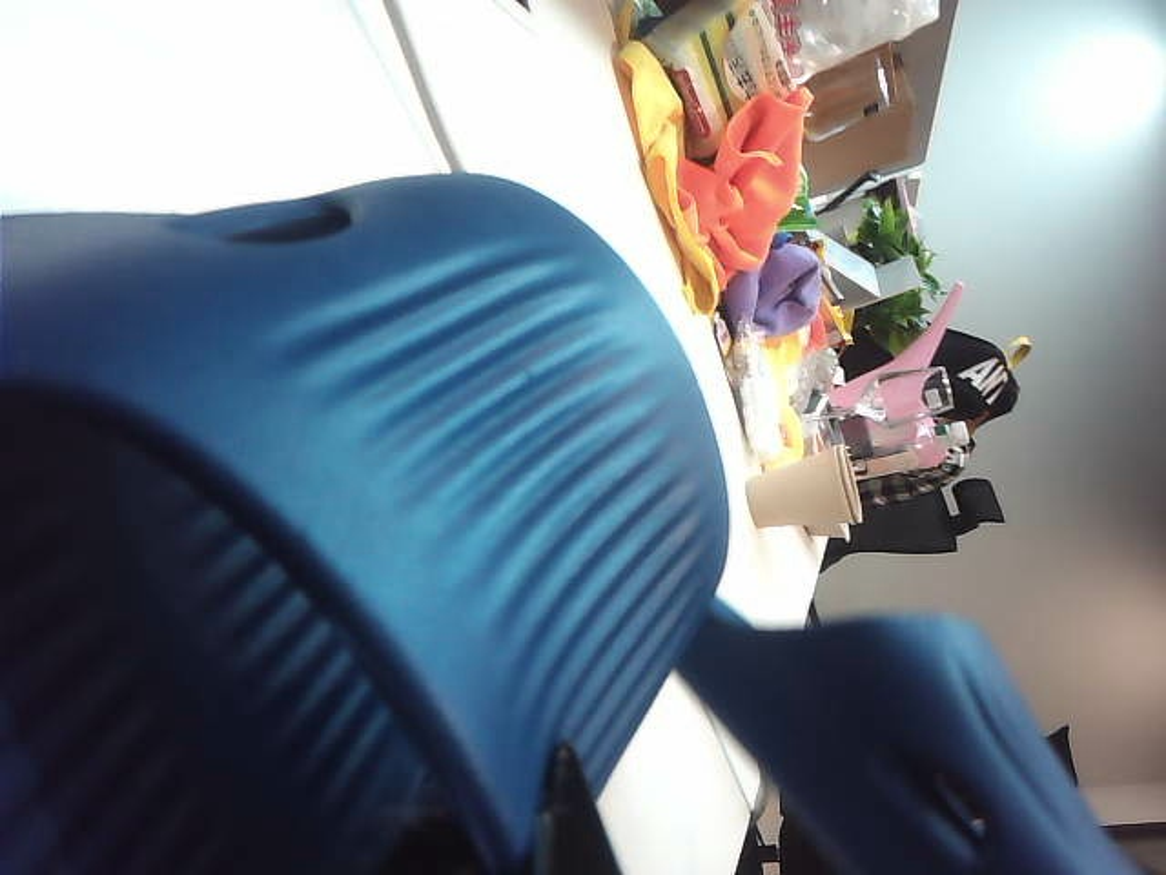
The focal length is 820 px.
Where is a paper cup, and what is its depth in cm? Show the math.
Pixel: (811, 491)
Edges: (751, 507), (855, 481)
Apparent size = √((855 - 751)² + (507 - 481)²) = 107 px
Physical size ≈ 10.2 cm
Distance = focal length × physical size / apparent size = 820 × 10.2 / 107 = 78.2 cm
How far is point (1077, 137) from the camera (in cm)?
334.2
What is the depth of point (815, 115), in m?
0.935
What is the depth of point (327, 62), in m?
0.304
